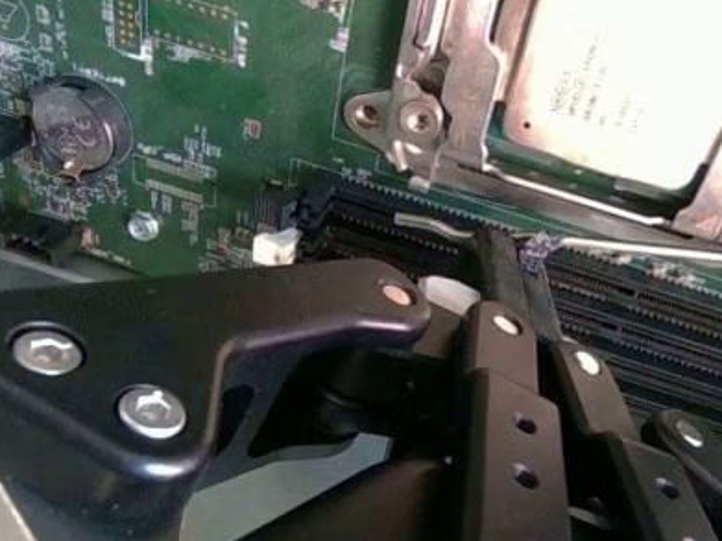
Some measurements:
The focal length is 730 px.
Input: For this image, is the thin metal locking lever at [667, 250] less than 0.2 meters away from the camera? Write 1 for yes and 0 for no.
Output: 1
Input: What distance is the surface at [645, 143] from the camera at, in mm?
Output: 134 millimeters.
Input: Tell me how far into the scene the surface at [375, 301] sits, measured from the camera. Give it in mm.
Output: Looks like 107 millimeters.
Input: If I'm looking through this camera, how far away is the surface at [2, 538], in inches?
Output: Close to 2.8 inches.
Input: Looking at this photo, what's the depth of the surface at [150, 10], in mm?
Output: Roughly 162 millimeters.
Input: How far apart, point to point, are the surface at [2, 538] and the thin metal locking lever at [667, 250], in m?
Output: It's about 0.129 meters.
